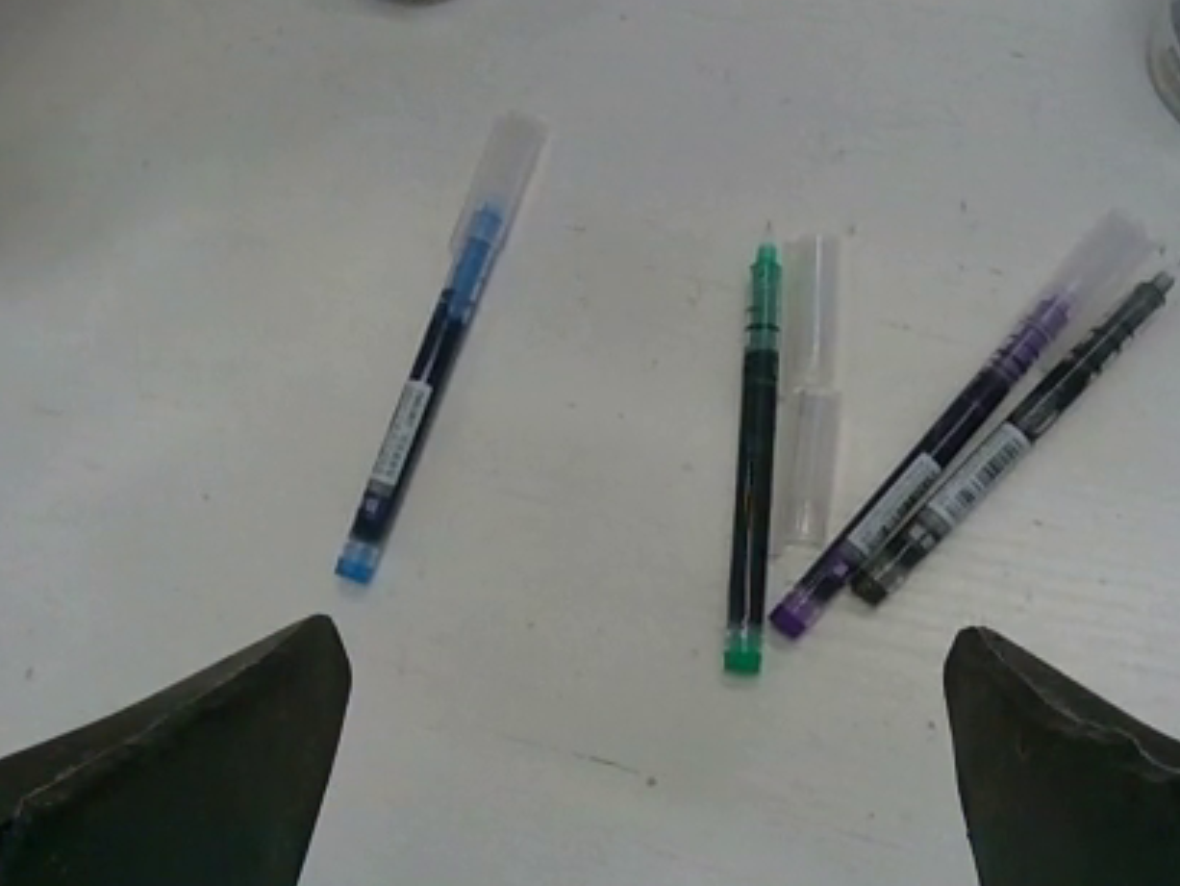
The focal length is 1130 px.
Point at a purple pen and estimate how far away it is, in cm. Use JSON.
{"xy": [1115, 246], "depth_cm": 29.7}
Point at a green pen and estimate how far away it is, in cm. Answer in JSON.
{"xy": [763, 292], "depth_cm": 30.7}
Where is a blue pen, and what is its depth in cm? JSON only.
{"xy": [520, 139], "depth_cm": 33.0}
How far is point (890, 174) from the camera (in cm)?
31.4
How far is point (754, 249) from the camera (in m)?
0.316
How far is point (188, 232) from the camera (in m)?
0.344
